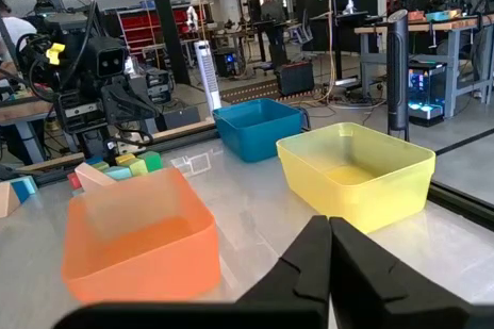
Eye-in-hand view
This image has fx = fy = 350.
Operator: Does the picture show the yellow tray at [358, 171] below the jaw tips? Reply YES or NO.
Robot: NO.
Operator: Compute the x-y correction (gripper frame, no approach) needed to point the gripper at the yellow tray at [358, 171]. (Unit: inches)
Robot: To line the gripper up with the yellow tray at [358, 171] in its own frame, it should move 3.4 inches right and 4.5 inches down.
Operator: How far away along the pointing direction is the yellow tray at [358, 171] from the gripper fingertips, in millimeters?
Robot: Roughly 382 millimeters ahead of the tips.
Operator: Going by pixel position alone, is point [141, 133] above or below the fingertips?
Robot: In the photo, point [141, 133] is above the fingertips.
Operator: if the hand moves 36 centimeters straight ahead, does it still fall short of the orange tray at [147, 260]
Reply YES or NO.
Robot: NO
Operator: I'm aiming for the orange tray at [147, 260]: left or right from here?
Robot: Left, as far as I can tell.
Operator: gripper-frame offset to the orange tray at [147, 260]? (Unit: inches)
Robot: The gripper should go 5.1 inches left, 4.2 inches down and 5.7 inches forward.
